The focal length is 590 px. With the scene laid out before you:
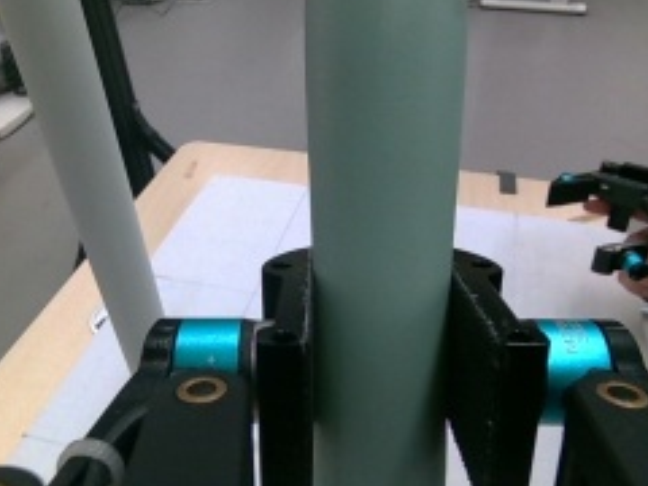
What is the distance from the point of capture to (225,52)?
103.26 inches

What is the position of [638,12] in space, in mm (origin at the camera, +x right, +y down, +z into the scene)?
(1541, -1130, 2922)

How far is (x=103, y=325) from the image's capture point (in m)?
0.565

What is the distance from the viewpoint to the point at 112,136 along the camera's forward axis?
0.589 ft

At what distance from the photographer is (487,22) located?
9.366 feet

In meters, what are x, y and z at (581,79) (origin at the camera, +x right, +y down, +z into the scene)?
(1.026, -0.649, 2.366)

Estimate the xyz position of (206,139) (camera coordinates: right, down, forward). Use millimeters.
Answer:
(-406, -357, 2041)

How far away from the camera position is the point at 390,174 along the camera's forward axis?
8.2cm

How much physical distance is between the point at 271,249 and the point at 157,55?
2254 mm

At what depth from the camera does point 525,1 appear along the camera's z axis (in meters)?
3.036

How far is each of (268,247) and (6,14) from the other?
506 mm

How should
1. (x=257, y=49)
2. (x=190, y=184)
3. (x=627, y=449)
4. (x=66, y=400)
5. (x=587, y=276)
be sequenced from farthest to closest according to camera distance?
(x=257, y=49) > (x=190, y=184) > (x=587, y=276) > (x=66, y=400) > (x=627, y=449)

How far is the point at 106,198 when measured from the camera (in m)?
0.184

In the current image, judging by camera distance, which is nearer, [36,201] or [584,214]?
[584,214]

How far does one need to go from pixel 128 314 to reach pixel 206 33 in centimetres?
283.3

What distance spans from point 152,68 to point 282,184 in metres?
2.021

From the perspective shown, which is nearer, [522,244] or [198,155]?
[522,244]

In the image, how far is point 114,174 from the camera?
18.2 centimetres

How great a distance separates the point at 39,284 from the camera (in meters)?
1.527

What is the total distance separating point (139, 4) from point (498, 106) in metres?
2.058

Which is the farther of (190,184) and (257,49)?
(257,49)

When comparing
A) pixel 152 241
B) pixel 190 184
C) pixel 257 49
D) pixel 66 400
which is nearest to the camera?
pixel 66 400

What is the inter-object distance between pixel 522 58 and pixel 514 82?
0.251m
